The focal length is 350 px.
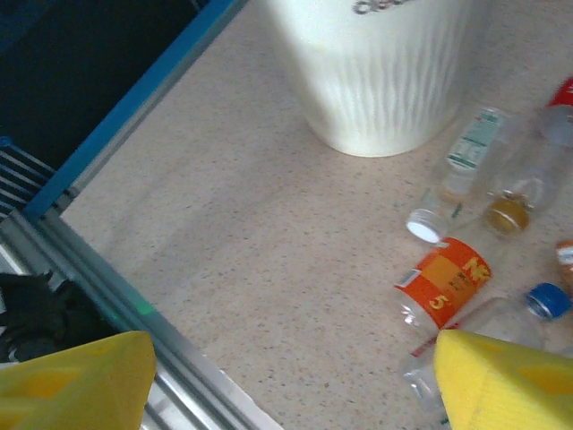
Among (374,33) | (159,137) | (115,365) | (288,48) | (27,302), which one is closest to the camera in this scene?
(115,365)

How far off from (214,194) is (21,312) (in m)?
0.26

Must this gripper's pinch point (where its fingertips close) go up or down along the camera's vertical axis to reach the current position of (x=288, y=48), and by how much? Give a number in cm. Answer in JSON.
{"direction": "up", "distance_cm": 19.6}

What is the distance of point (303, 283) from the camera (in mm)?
418

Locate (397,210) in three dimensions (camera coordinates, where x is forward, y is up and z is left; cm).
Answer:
(42.4, 1.0, -13.2)

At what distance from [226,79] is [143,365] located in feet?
1.92

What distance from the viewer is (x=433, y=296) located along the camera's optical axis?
318mm

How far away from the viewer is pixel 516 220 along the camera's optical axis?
34.4 centimetres

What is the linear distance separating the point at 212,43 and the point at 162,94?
133 mm

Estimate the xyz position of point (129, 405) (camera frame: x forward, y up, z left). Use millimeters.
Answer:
(80, -43, 37)

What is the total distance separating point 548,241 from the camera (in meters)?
0.36

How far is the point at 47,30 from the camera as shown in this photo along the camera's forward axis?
534 millimetres

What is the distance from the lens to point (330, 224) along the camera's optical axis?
1.441 feet

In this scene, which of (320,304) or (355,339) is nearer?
(355,339)

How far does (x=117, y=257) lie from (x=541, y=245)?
536 mm

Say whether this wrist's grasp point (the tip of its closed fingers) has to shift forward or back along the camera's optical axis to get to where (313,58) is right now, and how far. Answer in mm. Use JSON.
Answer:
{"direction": "forward", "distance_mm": 226}

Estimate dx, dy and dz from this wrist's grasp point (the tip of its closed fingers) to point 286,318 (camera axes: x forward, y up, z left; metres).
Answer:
(0.314, -0.081, 0.003)

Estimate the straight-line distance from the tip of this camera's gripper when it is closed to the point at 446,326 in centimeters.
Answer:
29.2

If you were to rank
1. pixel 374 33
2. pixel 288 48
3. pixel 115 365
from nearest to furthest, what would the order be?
pixel 115 365
pixel 374 33
pixel 288 48

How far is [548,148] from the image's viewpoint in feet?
1.27

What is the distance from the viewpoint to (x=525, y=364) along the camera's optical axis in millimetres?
70

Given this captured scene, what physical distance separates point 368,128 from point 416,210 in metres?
0.11

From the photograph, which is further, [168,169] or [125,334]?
[168,169]

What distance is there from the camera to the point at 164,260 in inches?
19.11

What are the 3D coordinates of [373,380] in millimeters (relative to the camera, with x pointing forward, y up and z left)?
(357, -166, -88)

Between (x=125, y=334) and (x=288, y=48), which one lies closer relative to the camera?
(x=125, y=334)

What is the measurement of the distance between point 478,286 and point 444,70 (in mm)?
207
